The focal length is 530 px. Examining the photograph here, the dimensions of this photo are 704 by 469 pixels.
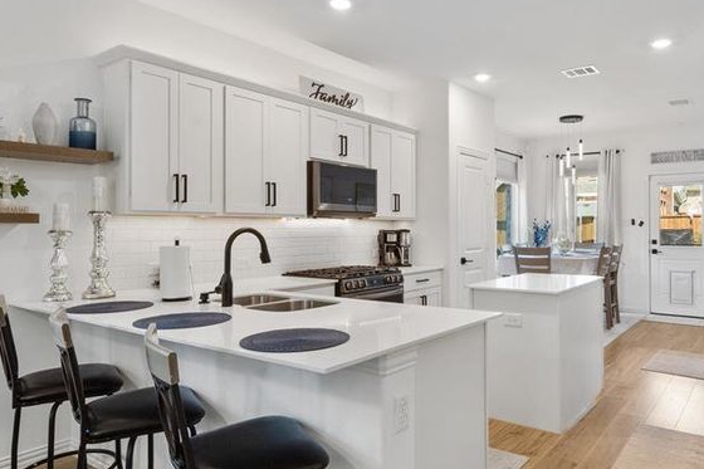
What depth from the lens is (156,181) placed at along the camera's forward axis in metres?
3.41

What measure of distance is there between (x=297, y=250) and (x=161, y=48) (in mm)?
1851

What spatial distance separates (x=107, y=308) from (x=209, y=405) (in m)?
0.76

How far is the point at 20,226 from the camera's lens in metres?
3.14

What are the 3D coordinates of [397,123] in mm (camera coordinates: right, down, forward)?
(487, -1133, 5336)

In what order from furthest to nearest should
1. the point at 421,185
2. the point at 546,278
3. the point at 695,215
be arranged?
the point at 695,215 → the point at 421,185 → the point at 546,278

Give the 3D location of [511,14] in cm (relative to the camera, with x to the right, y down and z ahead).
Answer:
(110, -152, 350)

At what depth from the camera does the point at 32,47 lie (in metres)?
3.20

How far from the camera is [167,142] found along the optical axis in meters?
3.46

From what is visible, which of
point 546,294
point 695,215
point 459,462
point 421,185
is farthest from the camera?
point 695,215

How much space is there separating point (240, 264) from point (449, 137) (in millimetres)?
2421

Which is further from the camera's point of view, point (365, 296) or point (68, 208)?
point (365, 296)

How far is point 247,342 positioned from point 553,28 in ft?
10.6

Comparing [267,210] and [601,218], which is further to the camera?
[601,218]

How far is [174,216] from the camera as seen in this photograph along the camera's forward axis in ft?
12.4

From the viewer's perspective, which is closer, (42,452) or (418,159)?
(42,452)

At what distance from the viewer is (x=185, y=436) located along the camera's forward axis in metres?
1.48

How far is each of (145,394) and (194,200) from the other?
159 centimetres

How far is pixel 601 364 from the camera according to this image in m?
3.90

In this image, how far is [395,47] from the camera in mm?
4266

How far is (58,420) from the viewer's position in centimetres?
337

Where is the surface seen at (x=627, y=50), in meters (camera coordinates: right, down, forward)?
(2.29, -1.53, 4.09)

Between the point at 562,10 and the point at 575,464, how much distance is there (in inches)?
112
